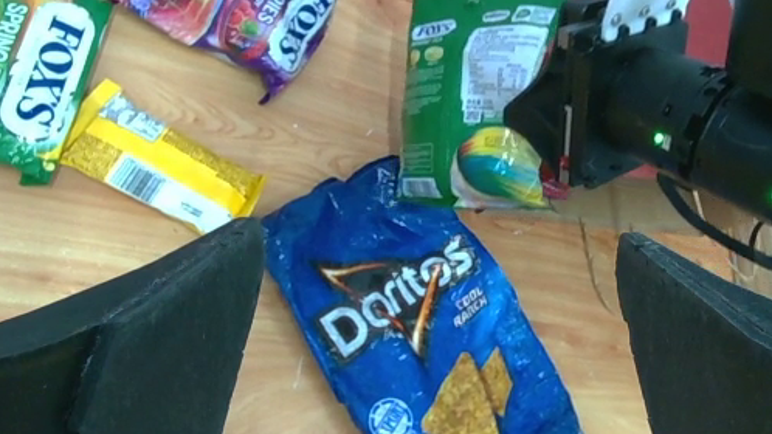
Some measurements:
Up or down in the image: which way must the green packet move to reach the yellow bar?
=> Down
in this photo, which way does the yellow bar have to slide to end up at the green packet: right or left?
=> Right
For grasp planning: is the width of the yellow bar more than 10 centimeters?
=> No
